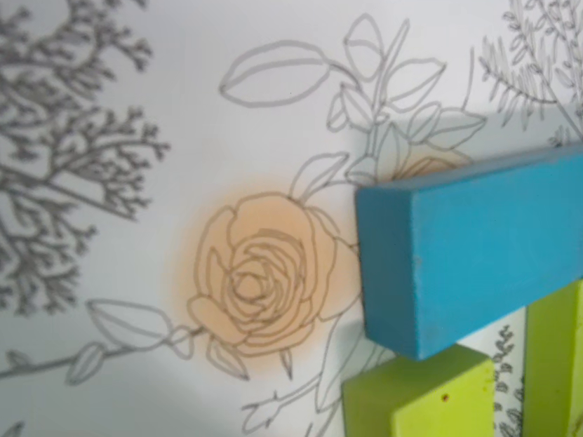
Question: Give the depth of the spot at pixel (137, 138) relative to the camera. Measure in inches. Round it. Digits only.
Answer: 3

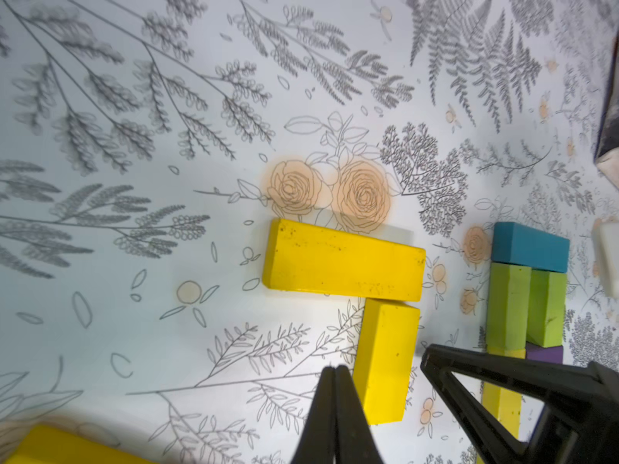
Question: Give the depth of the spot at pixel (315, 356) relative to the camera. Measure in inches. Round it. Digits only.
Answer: 6

